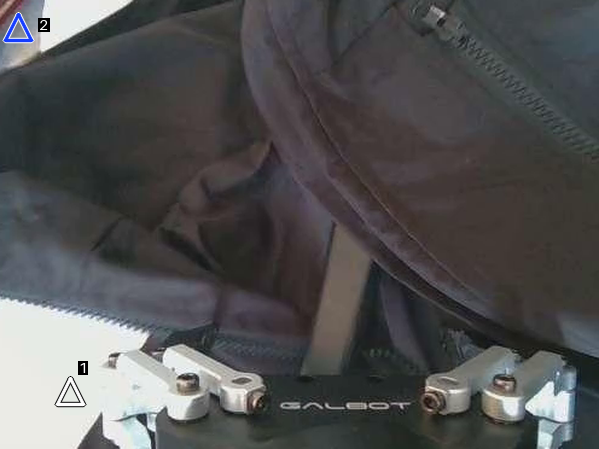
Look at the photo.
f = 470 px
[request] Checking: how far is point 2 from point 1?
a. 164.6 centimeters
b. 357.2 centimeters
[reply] b
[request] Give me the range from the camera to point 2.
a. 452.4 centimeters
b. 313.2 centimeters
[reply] b
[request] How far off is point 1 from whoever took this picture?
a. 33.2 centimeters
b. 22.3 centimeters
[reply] a
